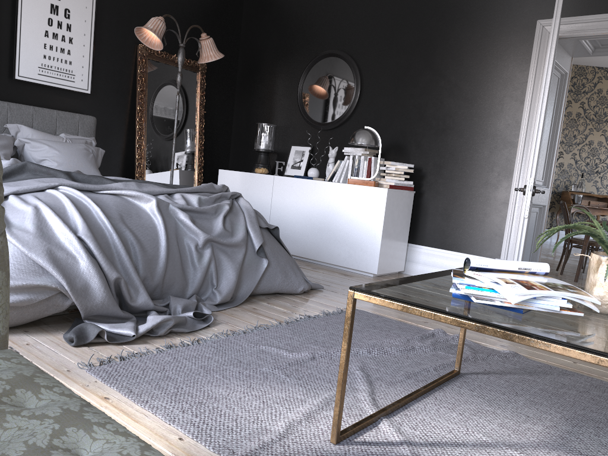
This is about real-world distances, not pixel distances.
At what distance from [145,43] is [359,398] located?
460 centimetres

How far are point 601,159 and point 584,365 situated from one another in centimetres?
1001

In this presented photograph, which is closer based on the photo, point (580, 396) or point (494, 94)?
point (580, 396)

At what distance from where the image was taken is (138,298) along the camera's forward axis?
9.54 feet

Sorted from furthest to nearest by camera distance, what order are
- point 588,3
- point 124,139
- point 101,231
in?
1. point 124,139
2. point 588,3
3. point 101,231

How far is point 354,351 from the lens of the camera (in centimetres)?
279

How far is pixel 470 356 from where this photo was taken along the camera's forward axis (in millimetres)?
2930

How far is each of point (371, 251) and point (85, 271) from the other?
302 cm

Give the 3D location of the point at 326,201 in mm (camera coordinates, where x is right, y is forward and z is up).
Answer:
(238, 5477, 384)

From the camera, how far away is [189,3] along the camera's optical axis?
6.41 meters

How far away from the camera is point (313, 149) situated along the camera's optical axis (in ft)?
21.0

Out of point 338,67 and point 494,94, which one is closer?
point 494,94

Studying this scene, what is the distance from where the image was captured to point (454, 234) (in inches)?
209

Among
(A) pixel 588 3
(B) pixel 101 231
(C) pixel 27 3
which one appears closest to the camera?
(B) pixel 101 231

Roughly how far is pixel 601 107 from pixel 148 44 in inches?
394

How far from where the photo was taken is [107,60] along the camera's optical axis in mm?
5727

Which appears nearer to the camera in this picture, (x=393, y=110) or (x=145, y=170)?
(x=393, y=110)

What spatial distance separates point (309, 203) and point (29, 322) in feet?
10.9

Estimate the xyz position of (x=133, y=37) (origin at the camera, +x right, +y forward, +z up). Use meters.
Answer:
(-1.91, 5.92, 2.27)

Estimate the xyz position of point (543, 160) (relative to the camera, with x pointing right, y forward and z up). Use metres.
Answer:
(2.36, 5.18, 0.77)

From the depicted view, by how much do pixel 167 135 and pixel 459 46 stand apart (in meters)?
3.45

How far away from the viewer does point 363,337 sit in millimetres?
3128

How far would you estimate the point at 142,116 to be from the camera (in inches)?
238
